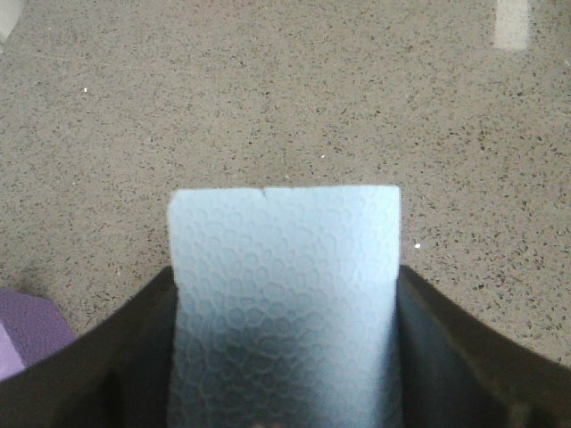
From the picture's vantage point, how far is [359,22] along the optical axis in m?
0.329

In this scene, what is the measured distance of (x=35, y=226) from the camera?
29.8 centimetres

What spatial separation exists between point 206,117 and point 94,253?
0.390 ft

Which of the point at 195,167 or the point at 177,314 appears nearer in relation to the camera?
the point at 177,314

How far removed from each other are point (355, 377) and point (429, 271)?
6.57 inches

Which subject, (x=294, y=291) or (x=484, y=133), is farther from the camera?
(x=484, y=133)

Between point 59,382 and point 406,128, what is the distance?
0.259m

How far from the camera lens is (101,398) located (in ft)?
0.222

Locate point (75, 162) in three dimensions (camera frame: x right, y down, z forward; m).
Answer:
(-0.150, -0.022, 0.314)

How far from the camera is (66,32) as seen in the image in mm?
366

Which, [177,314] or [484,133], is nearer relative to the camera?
[177,314]

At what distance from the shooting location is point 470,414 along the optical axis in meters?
0.071

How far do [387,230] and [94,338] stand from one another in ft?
0.217

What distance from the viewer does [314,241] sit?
10.0 centimetres

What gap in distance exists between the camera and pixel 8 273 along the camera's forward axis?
0.287 metres

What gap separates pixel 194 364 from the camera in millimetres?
98

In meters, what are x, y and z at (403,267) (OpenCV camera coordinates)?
(0.030, 0.018, 0.111)

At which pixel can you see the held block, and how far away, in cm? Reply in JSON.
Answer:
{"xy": [283, 294], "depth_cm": 9.9}
